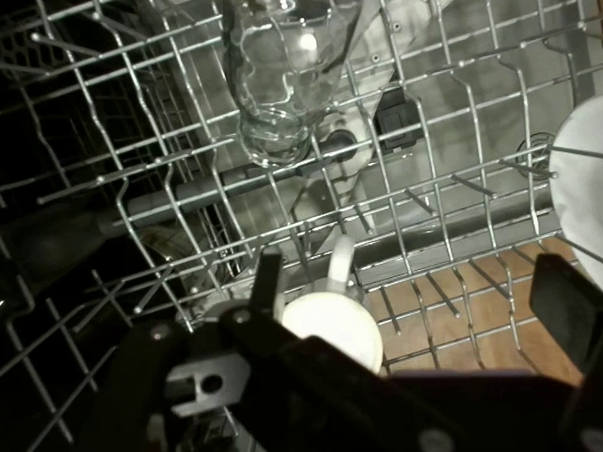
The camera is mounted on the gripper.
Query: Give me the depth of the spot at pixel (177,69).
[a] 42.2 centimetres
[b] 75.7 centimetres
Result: b
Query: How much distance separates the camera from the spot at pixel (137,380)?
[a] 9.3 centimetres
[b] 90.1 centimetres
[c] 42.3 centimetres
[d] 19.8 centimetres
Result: a
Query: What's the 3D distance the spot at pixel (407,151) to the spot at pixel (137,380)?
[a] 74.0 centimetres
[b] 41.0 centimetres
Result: a
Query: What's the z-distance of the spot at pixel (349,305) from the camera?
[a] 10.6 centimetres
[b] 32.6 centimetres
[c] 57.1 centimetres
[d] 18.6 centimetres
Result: b
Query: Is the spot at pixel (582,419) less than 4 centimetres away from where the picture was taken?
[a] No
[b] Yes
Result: a
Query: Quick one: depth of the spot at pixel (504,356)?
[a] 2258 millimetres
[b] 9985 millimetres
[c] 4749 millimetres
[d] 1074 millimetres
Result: d
